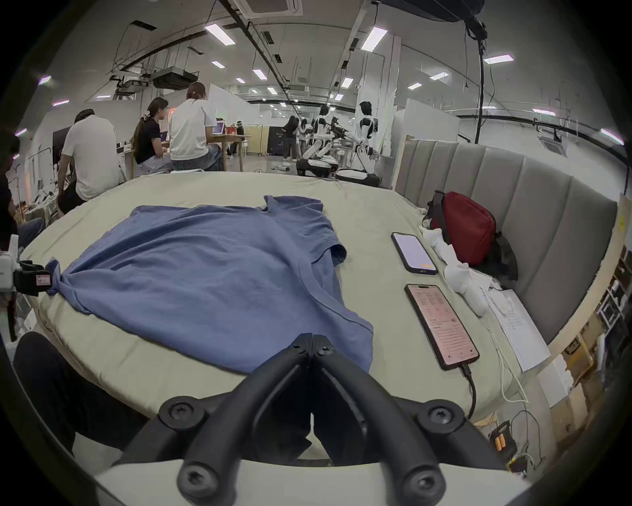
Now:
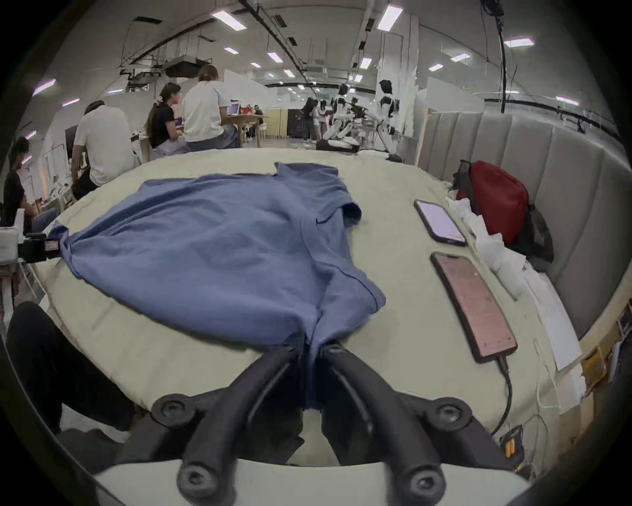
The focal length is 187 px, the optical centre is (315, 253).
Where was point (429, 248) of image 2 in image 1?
[403, 280]
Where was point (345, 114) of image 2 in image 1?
[325, 134]
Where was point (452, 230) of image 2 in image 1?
[425, 260]
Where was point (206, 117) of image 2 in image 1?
[192, 136]
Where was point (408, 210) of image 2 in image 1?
[386, 242]
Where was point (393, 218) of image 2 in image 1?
[373, 253]
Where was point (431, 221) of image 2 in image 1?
[406, 253]
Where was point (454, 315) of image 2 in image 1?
[423, 335]
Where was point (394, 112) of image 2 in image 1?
[372, 133]
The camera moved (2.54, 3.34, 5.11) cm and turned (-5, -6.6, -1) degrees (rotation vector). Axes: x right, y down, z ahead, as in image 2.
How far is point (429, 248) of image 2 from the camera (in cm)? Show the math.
Match in image 1: (403, 280)
Lens distortion: too large to triangulate
Estimated depth ≈ 25.4 cm
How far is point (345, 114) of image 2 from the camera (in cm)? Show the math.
Match in image 1: (325, 134)
Lens distortion: too large to triangulate
Estimated depth ≈ 282.1 cm
